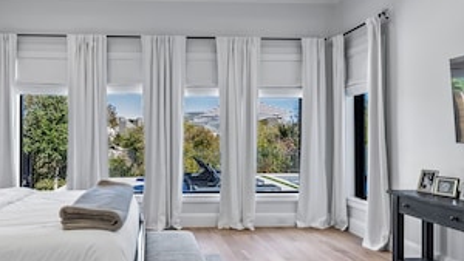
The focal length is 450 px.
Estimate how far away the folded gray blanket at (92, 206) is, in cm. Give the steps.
Edge pixels: (61, 208), (130, 208)
Actual span ≈ 35.8 cm
Span in the image = 130 − 61 = 69 px
Depth = focal length × actual span / span in the image = 450 × 35.8 / 69 = 233.5 cm
